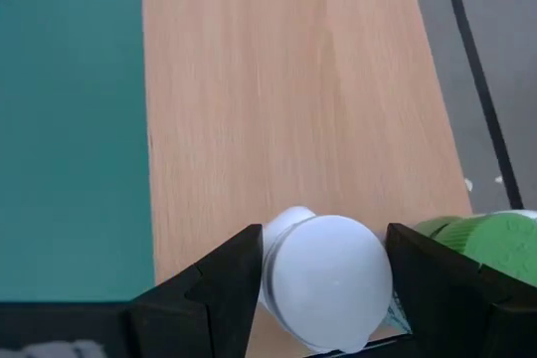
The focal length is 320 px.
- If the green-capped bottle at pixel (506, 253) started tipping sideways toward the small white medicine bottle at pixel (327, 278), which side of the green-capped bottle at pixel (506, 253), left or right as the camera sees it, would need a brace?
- left
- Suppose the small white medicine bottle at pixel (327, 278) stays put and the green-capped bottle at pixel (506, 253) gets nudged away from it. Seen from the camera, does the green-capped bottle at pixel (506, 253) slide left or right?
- right
